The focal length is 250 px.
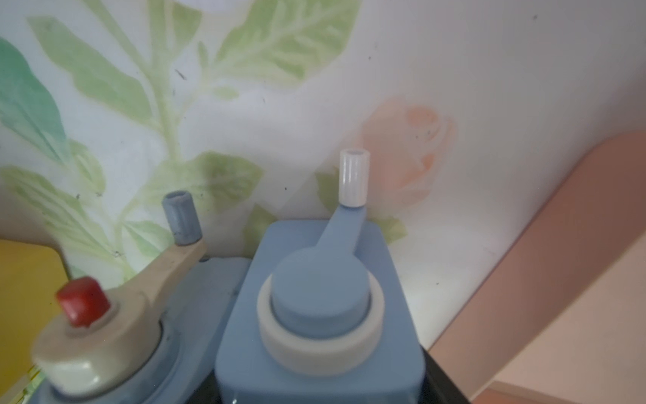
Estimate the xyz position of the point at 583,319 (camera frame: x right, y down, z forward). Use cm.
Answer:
(15.3, 6.4, 14.5)

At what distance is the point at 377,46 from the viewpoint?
9.5 centimetres

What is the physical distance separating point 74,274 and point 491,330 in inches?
8.82

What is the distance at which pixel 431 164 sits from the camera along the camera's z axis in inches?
4.44

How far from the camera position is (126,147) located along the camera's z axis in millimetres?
114

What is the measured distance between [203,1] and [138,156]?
0.07 metres

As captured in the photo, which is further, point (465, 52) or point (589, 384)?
point (589, 384)

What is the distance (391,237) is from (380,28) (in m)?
0.09

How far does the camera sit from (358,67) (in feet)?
0.32

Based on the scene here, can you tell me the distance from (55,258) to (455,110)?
206mm

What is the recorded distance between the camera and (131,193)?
4.87 inches

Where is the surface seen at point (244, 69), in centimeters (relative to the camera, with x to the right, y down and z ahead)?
(-3.1, -4.8, 10.0)

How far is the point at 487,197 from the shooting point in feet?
0.39

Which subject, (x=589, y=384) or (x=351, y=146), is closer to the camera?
(x=351, y=146)

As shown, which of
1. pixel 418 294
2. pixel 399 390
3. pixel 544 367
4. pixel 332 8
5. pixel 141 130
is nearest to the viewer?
pixel 399 390

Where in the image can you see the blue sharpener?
[319, 325]

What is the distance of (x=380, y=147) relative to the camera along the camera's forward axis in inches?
4.34

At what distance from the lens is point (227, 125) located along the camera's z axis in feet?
0.36
